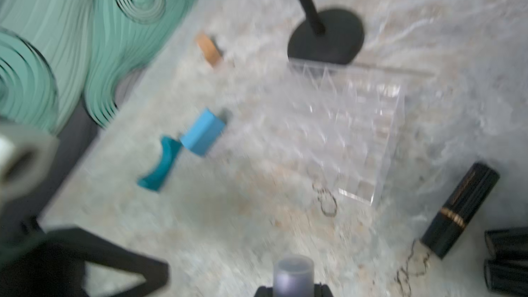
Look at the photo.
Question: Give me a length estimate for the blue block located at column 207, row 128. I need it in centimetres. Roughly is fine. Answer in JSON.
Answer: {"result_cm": 6}

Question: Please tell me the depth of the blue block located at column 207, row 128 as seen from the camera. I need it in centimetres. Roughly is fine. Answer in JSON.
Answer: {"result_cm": 32}

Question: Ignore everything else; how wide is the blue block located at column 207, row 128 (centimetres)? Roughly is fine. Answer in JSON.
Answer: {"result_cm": 4}

